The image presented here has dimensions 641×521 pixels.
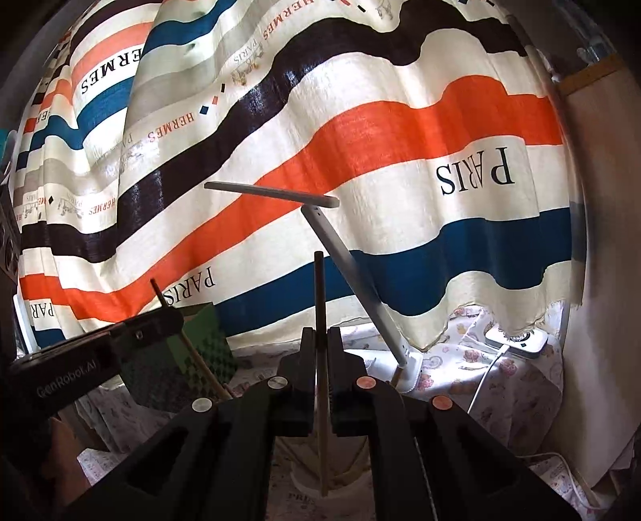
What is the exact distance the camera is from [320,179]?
0.28 metres

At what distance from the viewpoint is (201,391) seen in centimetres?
28.0

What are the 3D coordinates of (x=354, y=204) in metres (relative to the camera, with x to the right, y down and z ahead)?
(0.033, -0.065, 0.233)

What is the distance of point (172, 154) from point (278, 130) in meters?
0.17

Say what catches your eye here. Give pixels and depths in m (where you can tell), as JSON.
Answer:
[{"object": "white cup", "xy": [305, 479], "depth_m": 0.207}, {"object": "grey desk lamp", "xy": [353, 273], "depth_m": 0.268}, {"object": "white power adapter", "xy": [517, 341]}, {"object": "darker chopstick", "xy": [319, 281], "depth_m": 0.145}, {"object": "green checked box", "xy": [200, 349]}]

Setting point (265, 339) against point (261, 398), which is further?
point (265, 339)

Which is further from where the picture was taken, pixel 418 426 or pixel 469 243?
pixel 469 243

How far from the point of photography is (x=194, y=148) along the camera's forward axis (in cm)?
32.3

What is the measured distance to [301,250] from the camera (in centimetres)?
33.9

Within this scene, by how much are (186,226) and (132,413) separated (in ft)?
1.36

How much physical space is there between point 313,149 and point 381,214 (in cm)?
11.5

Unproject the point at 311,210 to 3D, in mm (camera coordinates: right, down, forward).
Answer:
(-10, -67, 270)

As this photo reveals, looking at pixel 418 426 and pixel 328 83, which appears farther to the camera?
pixel 328 83

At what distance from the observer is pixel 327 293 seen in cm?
35.5

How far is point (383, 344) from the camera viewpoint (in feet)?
1.17

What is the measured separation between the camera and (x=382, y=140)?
0.19 m

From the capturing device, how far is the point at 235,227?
364 millimetres

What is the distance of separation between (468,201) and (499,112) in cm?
11.2
